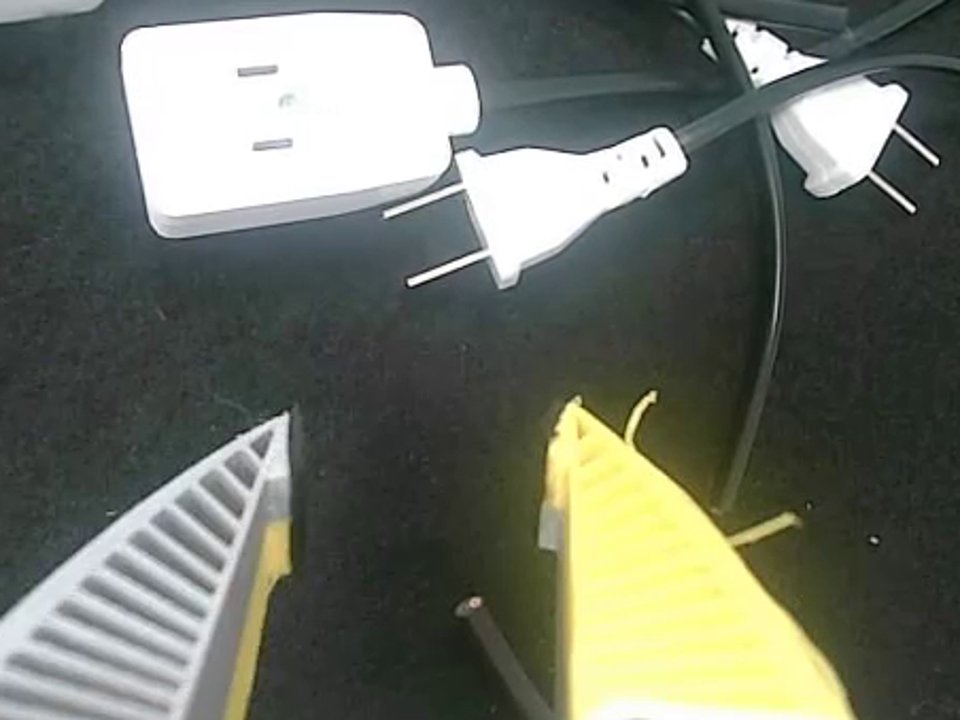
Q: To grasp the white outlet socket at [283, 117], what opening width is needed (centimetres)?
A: Maybe 3.2 centimetres.
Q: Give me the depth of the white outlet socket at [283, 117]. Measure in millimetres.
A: I'd say 150 millimetres.
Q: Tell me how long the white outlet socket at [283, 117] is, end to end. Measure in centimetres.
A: Roughly 5.6 centimetres at its longest.
